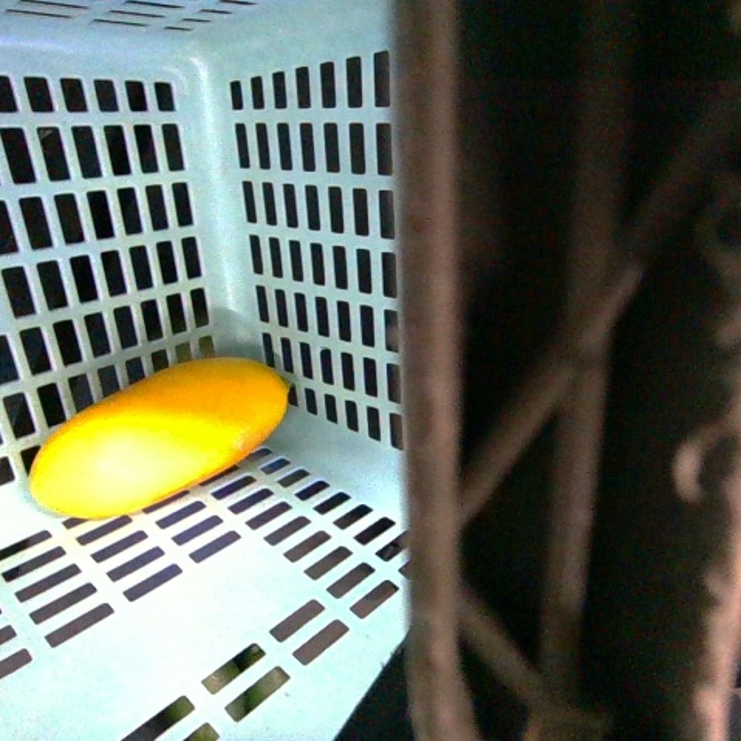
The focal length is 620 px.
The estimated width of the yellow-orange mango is 53 mm.
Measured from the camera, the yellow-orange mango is 269 mm away.
